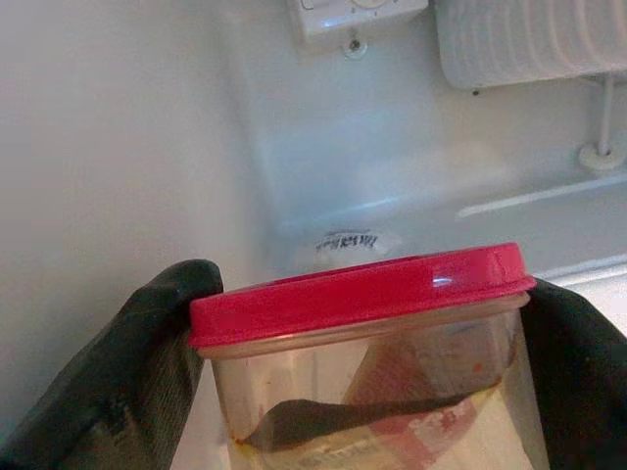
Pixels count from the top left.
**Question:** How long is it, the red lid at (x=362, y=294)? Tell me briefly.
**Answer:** 59 mm end to end.

